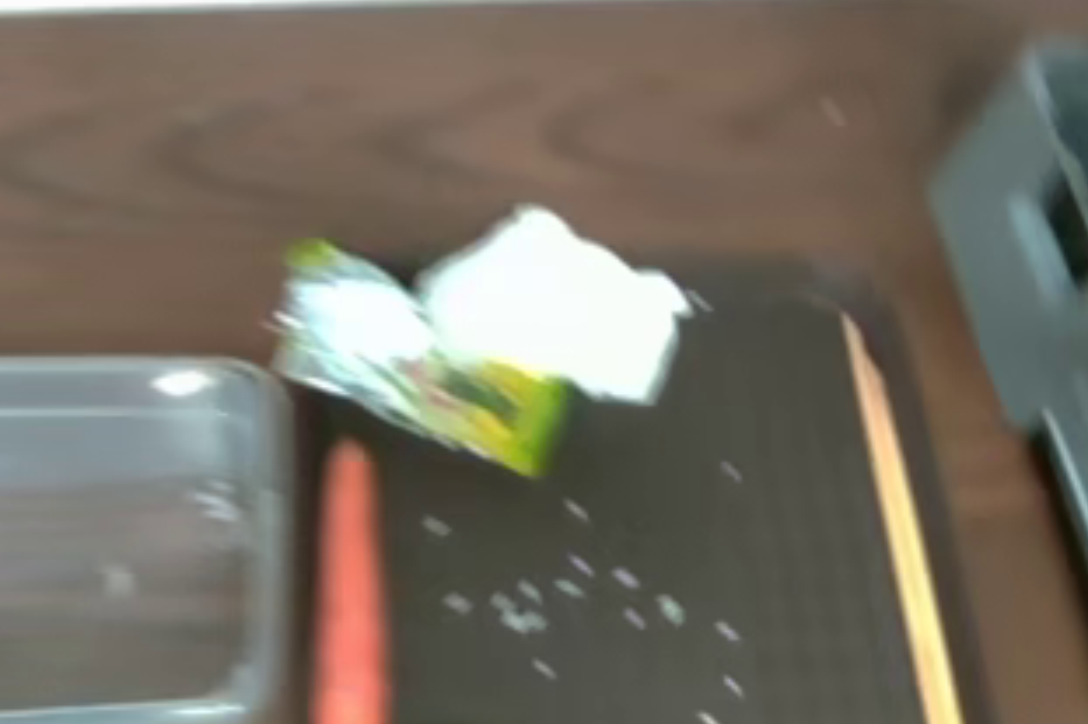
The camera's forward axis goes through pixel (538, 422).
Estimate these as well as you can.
**Question:** Using a camera-centered coordinate system with x right, y down, z forward, where is the orange carrot, in meters?
**Answer:** (-0.077, 0.079, 0.459)

**Question:** How is the white tissue positioned relative to the camera? Give its x, y, z in meters, where the axes are x right, y down, z forward.
**Answer:** (0.002, -0.052, 0.531)

